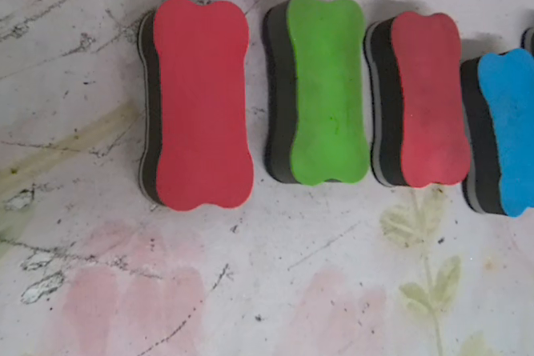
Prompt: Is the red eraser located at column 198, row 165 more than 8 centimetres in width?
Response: nope

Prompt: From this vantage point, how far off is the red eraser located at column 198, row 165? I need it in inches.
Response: It's 7.6 inches away.

